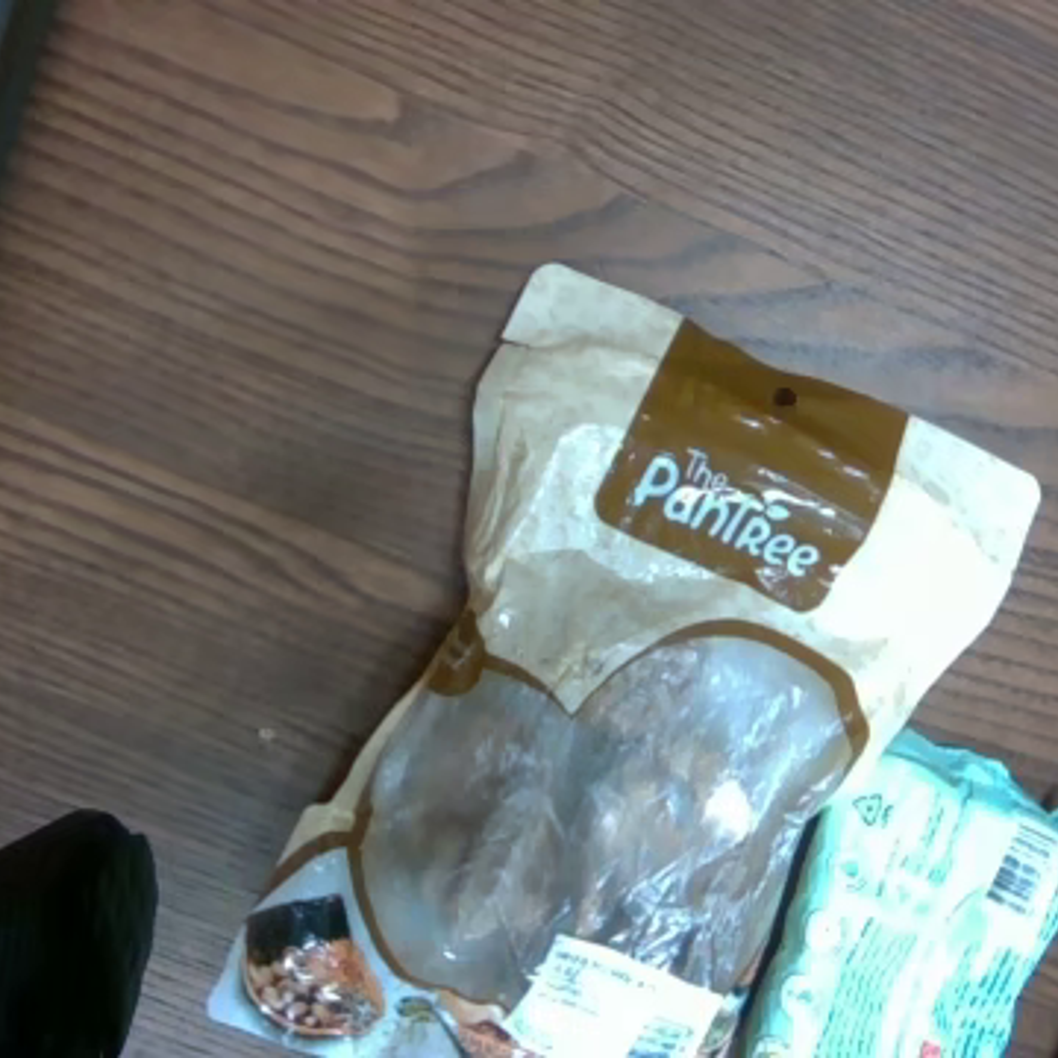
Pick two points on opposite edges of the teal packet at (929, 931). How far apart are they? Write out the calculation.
Physical size ≈ 7.3 cm
Edge pixels: (797, 881), (1033, 971)
Size in pixels = √((1033 − 797)² + (971 − 881)²) = 253 px
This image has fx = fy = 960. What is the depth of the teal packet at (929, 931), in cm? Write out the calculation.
Depth = focal length × physical size / size in pixels = 960 × 7.3 / 253 = 27.7 cm
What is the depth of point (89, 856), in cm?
8.9
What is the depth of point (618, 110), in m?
0.272
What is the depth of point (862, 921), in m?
0.268
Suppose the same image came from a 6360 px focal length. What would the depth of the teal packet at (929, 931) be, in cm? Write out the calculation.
Depth = focal length × physical size / size in pixels = 6360 × 7.3 / 253 = 183.5 cm
